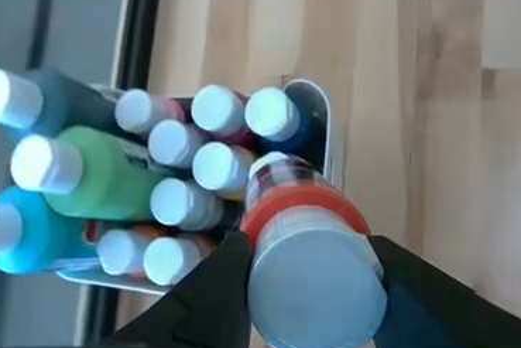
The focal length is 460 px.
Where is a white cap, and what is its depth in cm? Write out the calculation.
Pixel: (10, 94)
Edge pixels: (0, 123), (17, 75)
Apparent span = √((17 − 0)² + (123 − 75)²) = 51 px
Actual span ≈ 2.7 cm
Depth = focal length × actual span ÷ apparent span = 460 × 2.7 ÷ 51 = 24.4 cm
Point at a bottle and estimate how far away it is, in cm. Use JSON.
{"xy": [10, 228], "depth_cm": 24.1}
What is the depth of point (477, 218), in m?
0.30
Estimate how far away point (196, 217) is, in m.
0.27
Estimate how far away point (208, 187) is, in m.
0.26
